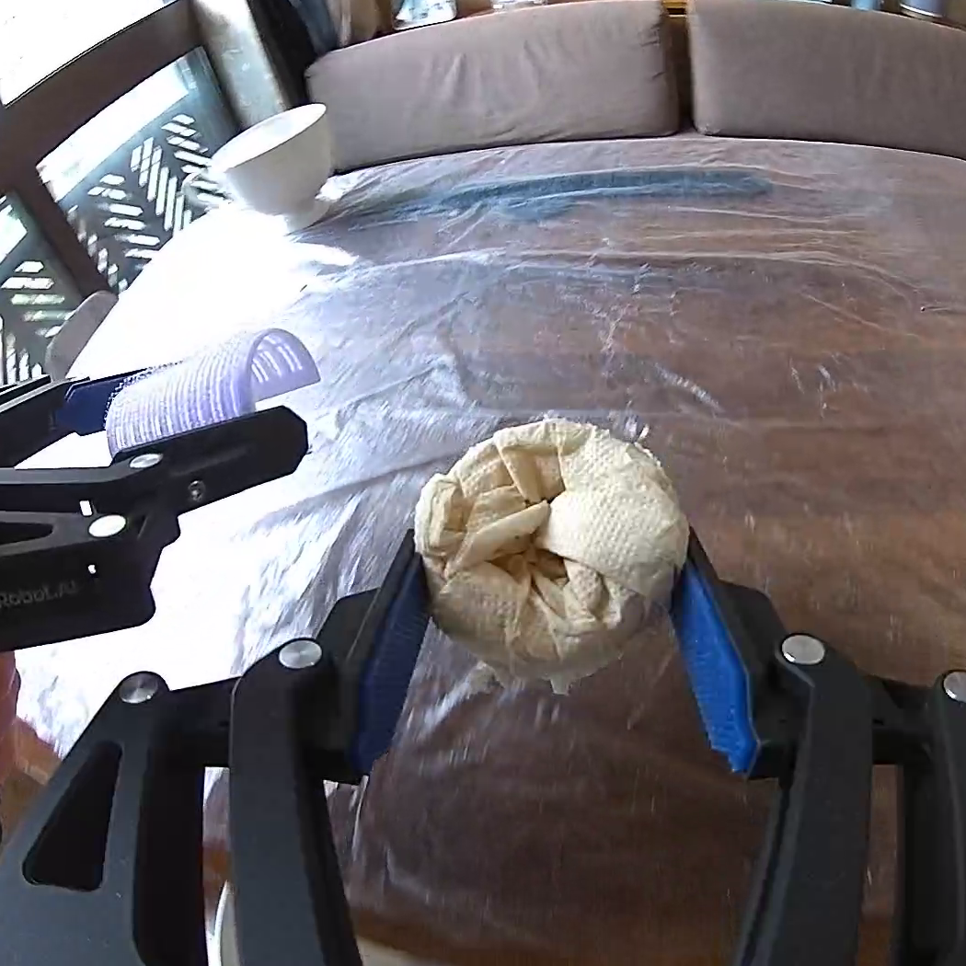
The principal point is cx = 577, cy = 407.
In mm, what is the displacement from the camera's optical center to the crumpled beige paper ball? Use the axes x right, y down, z forward.
Answer:
[0, 27, 106]
What are the camera-frame x, y, z coordinates of the roller, in mm? The axes are x right, y down, z forward.
Answer:
[-93, -8, 136]
